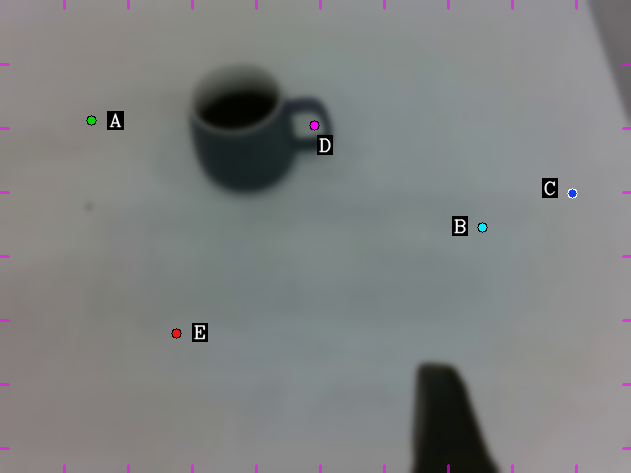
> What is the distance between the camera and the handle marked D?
59.2 centimetres
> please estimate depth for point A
59.3 centimetres
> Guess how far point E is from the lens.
48.9 centimetres
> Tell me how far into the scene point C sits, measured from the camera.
55.6 centimetres
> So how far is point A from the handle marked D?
21.9 centimetres
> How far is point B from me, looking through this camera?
53.8 centimetres
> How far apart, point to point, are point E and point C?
37.6 centimetres
